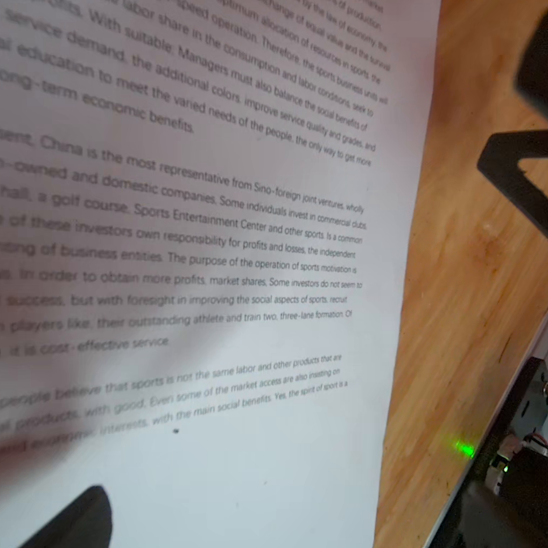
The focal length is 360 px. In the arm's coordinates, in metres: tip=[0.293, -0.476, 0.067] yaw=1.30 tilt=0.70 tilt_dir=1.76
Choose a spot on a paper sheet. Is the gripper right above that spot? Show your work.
Paper sheet: pixel (91, 189)
Going straight down, the gripper lands at: (203, 433)
Error right in the image ~ -0.030 m
Error up in the image ~ 0.077 m
Image right, in the arm's axes = (cos(yaw), sin(yaw)) = (cos(1.30), sin(1.30)) = (0.267, 0.964)
Image up, in the arm's axes = (-sin(yaw), cos(yaw)) = (-0.964, 0.267)
Move = error right * image right + error up * image up = -0.030 * (0.267, 0.964) + 0.077 * (-0.964, 0.267) = (-0.082, -0.008) m
New position = tip + move = (0.293, -0.476) + (-0.082, -0.008) = (0.211, -0.484) m
Distance to move = sqrt((-0.082)**2 + (-0.008)**2) = 0.082 m
Lined up (within 0.02 m)? 0.082 >= 0.02, so no
